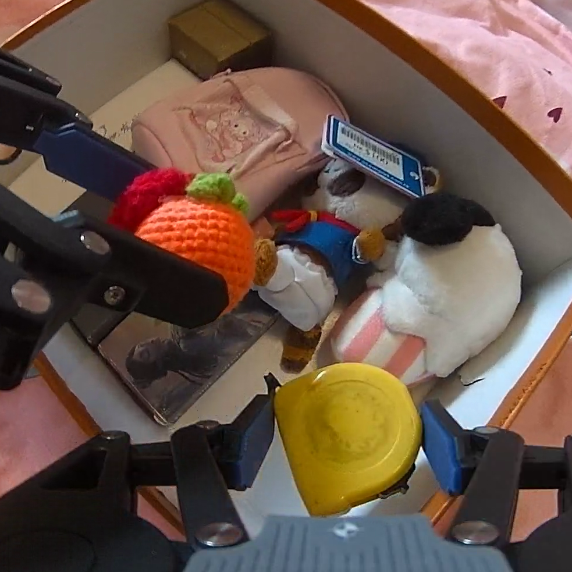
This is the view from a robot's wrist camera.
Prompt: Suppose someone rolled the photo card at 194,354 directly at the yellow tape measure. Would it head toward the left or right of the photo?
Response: Right

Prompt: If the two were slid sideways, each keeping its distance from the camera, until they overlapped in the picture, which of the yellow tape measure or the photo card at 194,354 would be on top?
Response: The yellow tape measure

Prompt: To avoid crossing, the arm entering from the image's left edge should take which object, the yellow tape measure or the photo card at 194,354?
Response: The photo card

